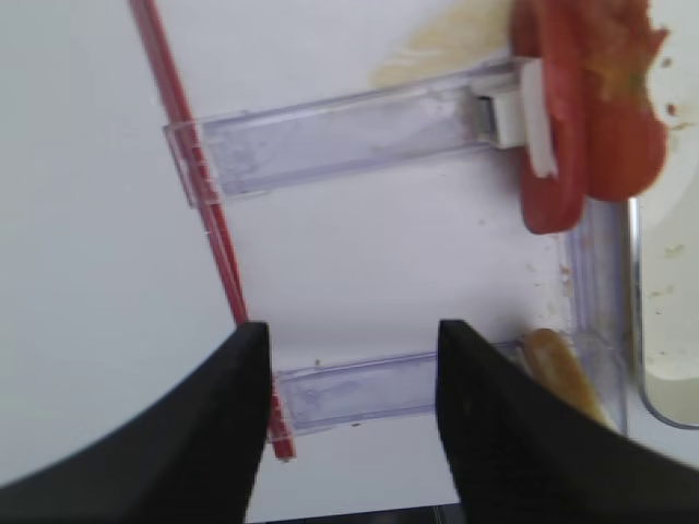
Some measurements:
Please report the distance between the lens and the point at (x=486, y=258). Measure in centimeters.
25.7 centimeters
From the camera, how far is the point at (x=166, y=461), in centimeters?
6.5 centimeters
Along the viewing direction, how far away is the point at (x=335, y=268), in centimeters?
26.2 centimeters
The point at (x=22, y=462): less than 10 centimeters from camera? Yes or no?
no
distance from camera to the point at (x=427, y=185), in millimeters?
246 millimeters
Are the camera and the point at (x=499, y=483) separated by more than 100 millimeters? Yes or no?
no
